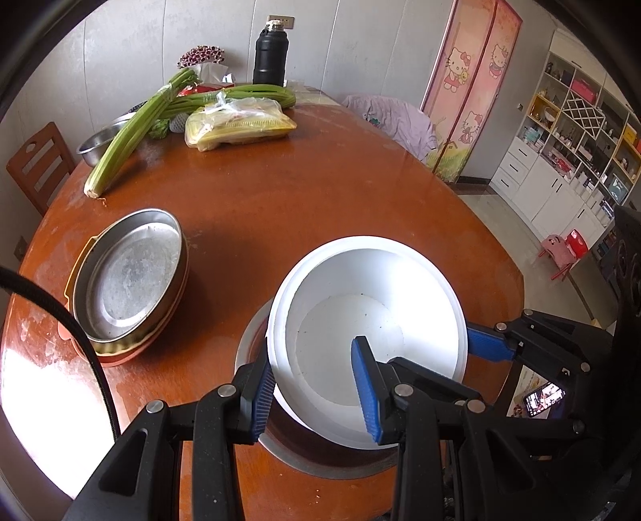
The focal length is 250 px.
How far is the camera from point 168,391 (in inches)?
6.20

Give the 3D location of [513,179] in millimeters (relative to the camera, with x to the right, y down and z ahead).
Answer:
(2268, -1161, 1998)

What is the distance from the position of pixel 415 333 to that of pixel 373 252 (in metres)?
0.061

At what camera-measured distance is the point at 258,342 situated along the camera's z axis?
154 millimetres

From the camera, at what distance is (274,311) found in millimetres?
106

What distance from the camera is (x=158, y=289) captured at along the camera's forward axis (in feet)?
0.571

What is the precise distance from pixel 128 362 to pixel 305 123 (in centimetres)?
59.6

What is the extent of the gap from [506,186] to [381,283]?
3.153 m

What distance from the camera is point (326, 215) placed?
0.307 metres

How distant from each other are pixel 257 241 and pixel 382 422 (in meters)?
0.232

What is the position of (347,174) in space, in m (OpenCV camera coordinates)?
(0.048, -0.173, 0.378)

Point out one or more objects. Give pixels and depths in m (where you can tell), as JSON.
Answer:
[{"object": "white bowl", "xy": [372, 305], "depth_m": 0.162}, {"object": "round metal pan", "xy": [132, 276], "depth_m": 0.182}, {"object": "bagged food pack", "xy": [241, 124], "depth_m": 0.369}, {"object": "steel basin", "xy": [100, 142]}, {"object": "grey metal bowl", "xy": [252, 341], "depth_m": 0.153}, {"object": "black thermos", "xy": [269, 51]}]

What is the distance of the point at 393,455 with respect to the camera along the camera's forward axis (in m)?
0.119

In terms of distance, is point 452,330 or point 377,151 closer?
point 452,330

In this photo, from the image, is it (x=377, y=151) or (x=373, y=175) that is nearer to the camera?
(x=373, y=175)

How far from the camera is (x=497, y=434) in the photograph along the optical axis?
4.8 centimetres

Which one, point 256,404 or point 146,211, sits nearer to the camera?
point 256,404

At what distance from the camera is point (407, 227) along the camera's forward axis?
318 millimetres
